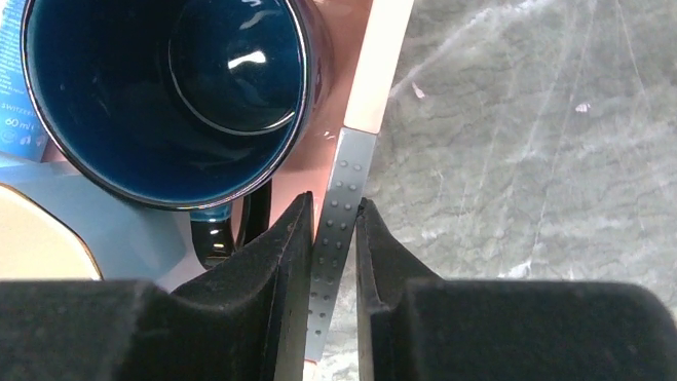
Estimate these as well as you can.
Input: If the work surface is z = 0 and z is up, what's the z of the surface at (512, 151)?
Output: roughly 0.0 cm
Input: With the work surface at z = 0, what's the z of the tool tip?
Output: roughly 7.4 cm
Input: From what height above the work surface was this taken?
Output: roughly 21.8 cm
